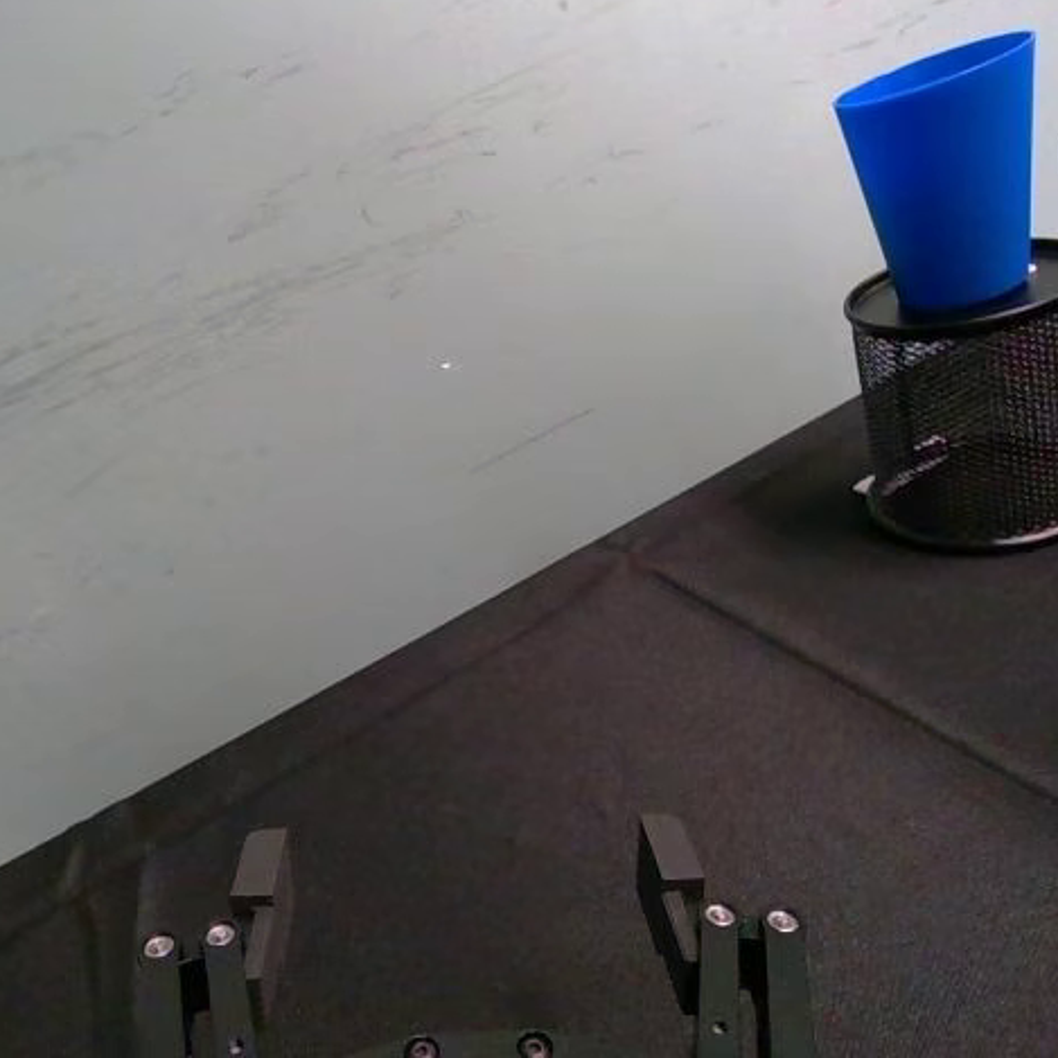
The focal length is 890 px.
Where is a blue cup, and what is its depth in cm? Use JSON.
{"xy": [939, 127], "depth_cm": 29.2}
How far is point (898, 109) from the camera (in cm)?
29.6
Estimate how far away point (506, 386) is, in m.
0.72
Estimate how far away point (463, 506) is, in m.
0.74
